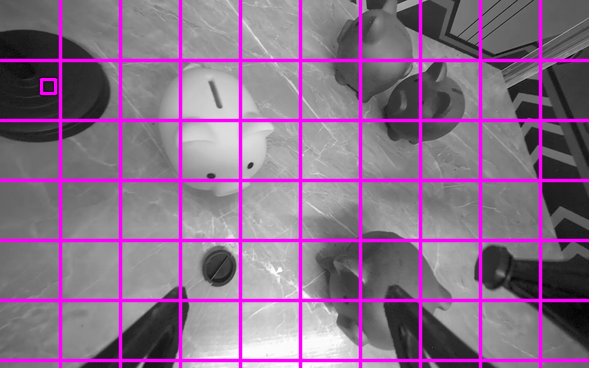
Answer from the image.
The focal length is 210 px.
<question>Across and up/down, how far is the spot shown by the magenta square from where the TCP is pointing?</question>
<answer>23.8 cm to the left; 7.5 cm up</answer>
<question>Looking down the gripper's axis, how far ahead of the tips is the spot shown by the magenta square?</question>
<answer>roughly 16.0 cm</answer>
